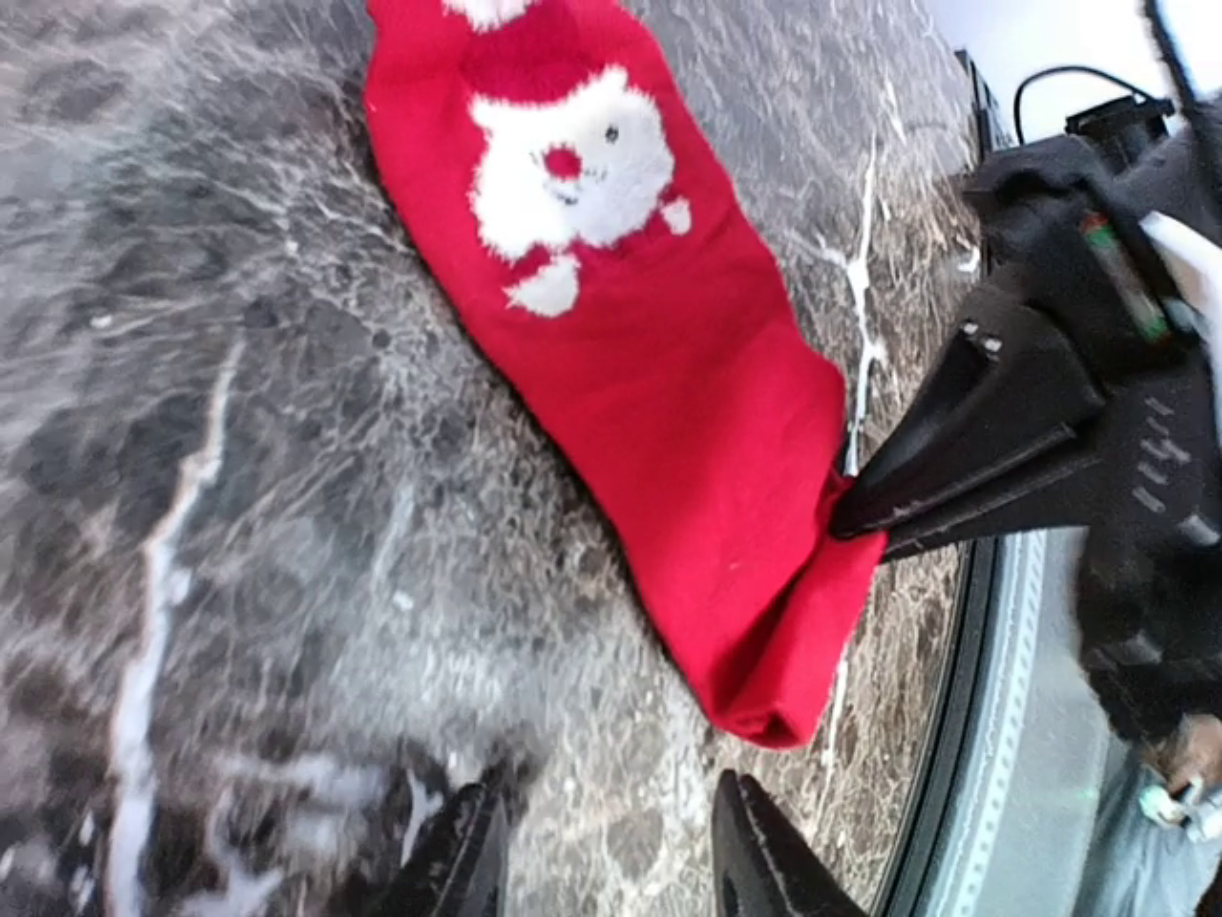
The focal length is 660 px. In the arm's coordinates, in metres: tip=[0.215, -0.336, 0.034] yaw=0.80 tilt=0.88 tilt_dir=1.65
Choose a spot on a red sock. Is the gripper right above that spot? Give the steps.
Red sock: pixel (558, 186)
Where the gripper would land: (526, 771)
Offset right in the image ≈ 0.000 m
Offset up in the image ≈ 0.112 m
Image right, in the arm's axes = (cos(yaw), sin(yaw)) = (cos(0.80), sin(0.80)) = (0.697, 0.717)
Image up, in the arm's axes = (-sin(yaw), cos(yaw)) = (-0.717, 0.697)
Move = offset right × image right + offset up × image up = 0.000 × (0.697, 0.717) + 0.112 × (-0.717, 0.697) = (-0.080, 0.078) m
Goal = tip + move = (0.215, -0.336) + (-0.080, 0.078) = (0.135, -0.258) m
Length of the move = √((-0.080)² + 0.078²) = 0.112 m
Lined up (within 0.02 m)? 0.112 ≥ 0.02, so no
